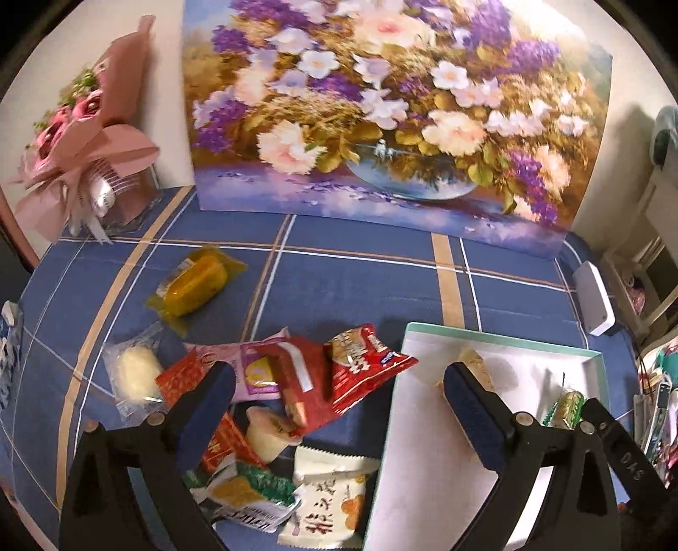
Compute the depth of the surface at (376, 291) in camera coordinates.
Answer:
28.1 cm
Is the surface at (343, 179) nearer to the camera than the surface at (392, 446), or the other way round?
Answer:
the surface at (392, 446)
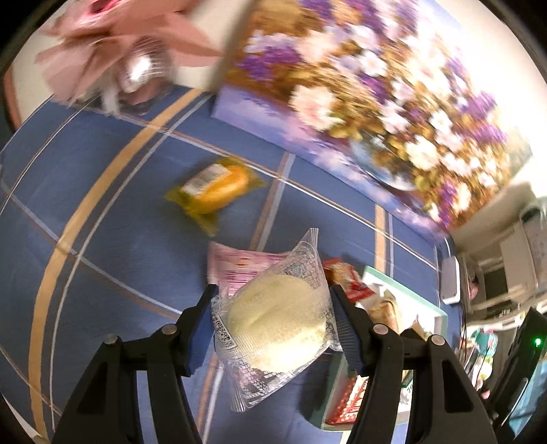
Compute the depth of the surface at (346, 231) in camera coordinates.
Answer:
32.4 cm
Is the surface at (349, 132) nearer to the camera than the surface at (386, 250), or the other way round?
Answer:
the surface at (349, 132)
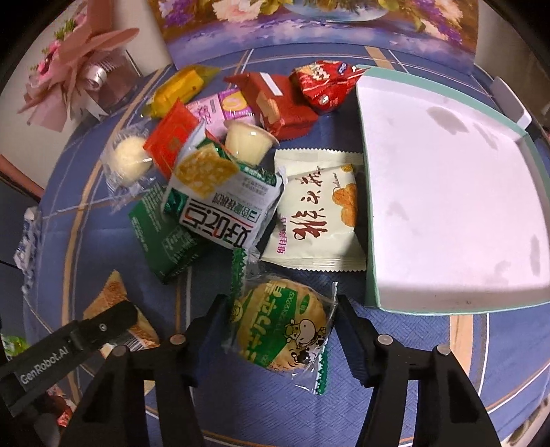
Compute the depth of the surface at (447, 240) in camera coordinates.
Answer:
11.0 cm
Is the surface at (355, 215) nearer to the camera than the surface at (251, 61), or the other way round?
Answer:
the surface at (355, 215)
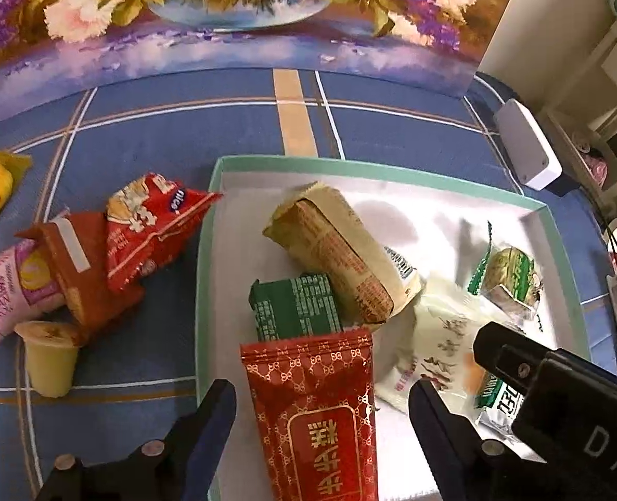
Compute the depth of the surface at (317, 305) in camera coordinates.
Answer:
15.9 cm
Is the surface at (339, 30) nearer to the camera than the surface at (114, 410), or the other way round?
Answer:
the surface at (114, 410)
